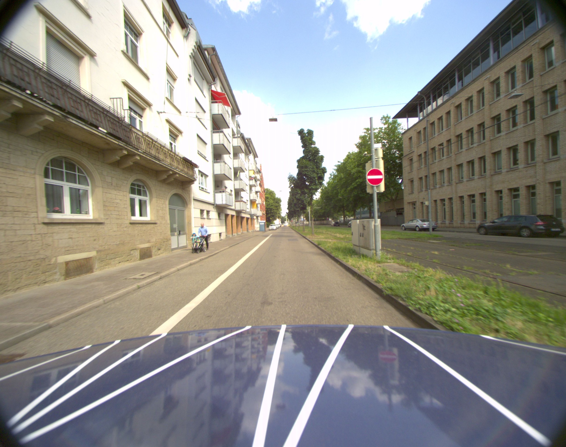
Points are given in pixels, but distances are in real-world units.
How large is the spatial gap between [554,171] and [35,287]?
91.8 ft

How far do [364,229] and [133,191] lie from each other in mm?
10869

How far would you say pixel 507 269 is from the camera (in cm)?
582

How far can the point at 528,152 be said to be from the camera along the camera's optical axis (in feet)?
52.7

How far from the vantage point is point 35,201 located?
5309 millimetres

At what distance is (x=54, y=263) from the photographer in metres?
5.65

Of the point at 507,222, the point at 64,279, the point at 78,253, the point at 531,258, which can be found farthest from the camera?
the point at 507,222

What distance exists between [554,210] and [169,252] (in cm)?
2688

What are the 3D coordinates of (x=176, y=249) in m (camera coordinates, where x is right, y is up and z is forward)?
(-6.67, -1.45, 12.28)

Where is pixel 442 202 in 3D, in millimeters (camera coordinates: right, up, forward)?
(19781, 2864, 24860)

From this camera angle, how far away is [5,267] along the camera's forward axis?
4.66 meters

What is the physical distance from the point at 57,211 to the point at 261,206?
49.4 m

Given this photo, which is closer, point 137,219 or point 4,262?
point 4,262

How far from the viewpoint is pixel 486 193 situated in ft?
62.4

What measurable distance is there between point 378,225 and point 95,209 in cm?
4349

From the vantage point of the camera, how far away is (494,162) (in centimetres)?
1856

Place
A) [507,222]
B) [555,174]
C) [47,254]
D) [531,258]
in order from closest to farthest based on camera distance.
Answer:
1. [47,254]
2. [531,258]
3. [507,222]
4. [555,174]

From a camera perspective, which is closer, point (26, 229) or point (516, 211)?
point (26, 229)

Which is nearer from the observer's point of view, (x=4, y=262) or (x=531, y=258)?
(x=4, y=262)

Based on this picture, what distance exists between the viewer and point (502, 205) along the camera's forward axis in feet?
58.1

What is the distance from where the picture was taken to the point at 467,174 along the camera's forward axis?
2110 cm

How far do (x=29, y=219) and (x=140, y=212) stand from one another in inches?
193

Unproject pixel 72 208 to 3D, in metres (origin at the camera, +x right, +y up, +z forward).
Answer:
(-7.38, 0.61, 6.95)
